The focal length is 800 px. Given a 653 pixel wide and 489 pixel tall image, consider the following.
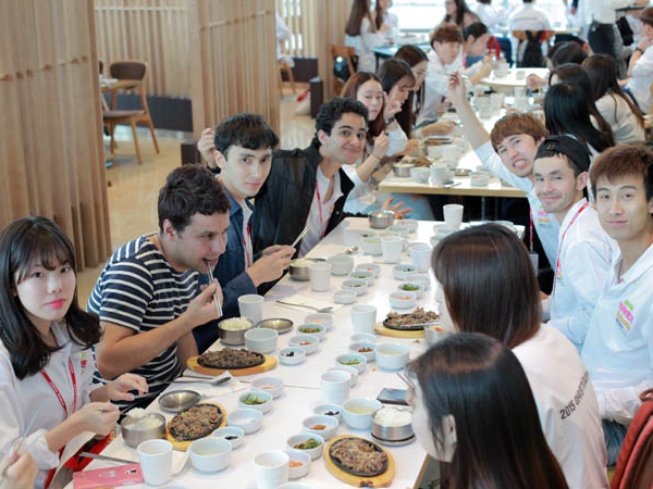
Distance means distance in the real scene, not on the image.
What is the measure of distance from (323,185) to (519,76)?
17.2 ft

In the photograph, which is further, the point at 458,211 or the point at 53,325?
the point at 458,211

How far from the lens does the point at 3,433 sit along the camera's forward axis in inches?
81.7

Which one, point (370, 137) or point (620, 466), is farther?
point (370, 137)

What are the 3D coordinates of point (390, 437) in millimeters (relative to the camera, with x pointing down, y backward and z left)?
(508, -2109, -167)

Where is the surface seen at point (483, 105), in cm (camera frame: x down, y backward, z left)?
(-120, -693, -136)

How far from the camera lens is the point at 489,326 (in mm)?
1957

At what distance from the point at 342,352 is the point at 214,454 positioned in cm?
78

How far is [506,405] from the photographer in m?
1.40

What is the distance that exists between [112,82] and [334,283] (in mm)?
5837

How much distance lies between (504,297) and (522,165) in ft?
6.98

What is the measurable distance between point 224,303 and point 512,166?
5.57 ft

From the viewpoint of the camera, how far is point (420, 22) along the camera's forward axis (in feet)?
48.6

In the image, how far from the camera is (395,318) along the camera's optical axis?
2900mm

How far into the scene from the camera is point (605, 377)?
261cm

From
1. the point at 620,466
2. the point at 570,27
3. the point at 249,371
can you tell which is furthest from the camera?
the point at 570,27

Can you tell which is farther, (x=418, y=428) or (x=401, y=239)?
(x=401, y=239)

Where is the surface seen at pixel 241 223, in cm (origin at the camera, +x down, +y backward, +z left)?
(-9, -342, 36)

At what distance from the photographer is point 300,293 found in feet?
10.7

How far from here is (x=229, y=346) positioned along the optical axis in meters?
2.78

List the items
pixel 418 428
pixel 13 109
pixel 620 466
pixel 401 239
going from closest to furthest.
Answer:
1. pixel 418 428
2. pixel 620 466
3. pixel 401 239
4. pixel 13 109

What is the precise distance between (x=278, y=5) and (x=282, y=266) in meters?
9.79

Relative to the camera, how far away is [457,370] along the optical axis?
143 cm
